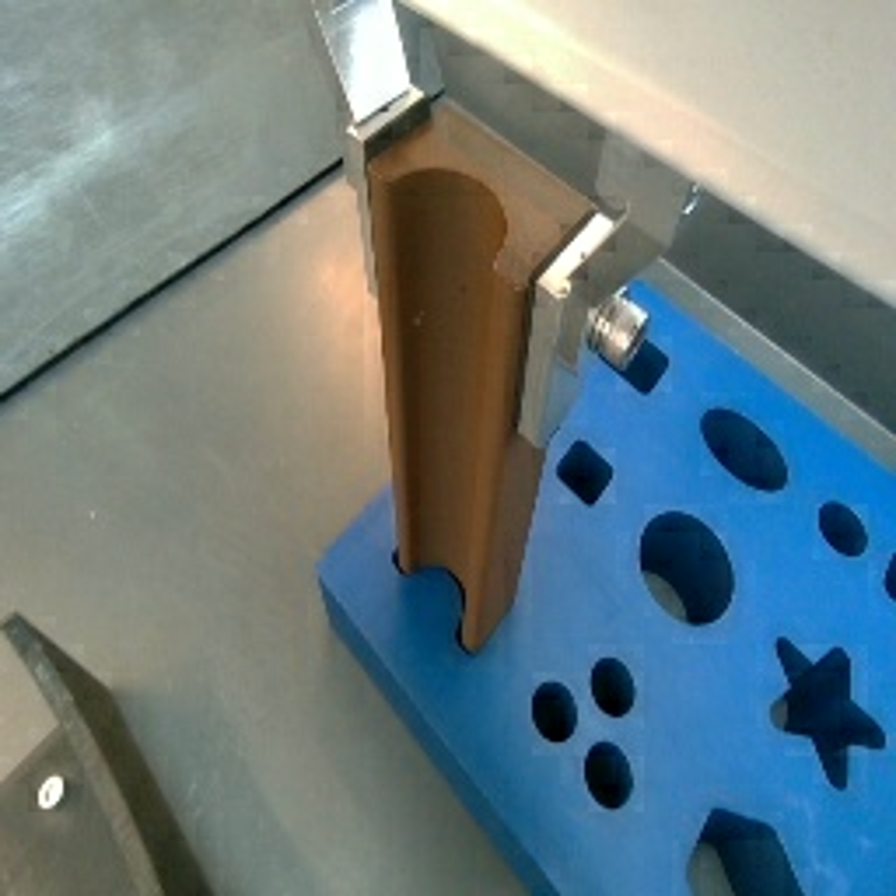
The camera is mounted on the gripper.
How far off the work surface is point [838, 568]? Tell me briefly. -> It's 4.9 cm up.
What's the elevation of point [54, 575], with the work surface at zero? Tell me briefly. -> Its height is 0.0 cm.
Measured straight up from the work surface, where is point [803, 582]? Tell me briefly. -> Its height is 5.0 cm.
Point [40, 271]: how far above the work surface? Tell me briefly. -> Its height is 2.5 cm.
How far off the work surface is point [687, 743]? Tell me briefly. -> It's 5.0 cm up.
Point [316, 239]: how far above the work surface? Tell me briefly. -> Its height is 0.0 cm.
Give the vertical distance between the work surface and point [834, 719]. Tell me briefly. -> Its height is 3.7 cm.
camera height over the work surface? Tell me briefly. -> The camera is at 27.5 cm.
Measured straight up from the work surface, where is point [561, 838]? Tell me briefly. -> Its height is 4.9 cm.
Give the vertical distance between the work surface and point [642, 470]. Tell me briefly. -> It's 5.0 cm up.
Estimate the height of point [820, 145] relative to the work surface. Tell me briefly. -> It's 23.9 cm up.
